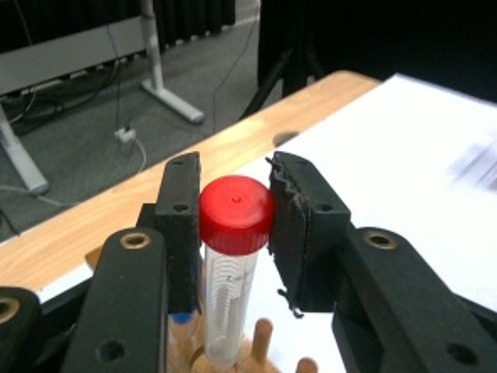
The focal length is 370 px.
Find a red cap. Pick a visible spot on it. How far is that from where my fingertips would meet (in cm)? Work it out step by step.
Where the fingertips would meet: pixel (234, 193), depth ≈ 11.2 cm
Red cap: pixel (237, 209), depth ≈ 8.8 cm
Ahead = object depth - fingertip depth = 8.8 - 11.2 = -2.4 cm
Right of the fingertips ≈ -0.2 cm
Down from the fingertips ≈ 0.2 cm
Total distance = √(ahead² + right² + down²) = √((-2.4)² + (-0.2)² + 0.2²) = 2.4 cm
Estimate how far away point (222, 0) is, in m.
2.442
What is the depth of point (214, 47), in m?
2.374
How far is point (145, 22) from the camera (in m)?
1.626
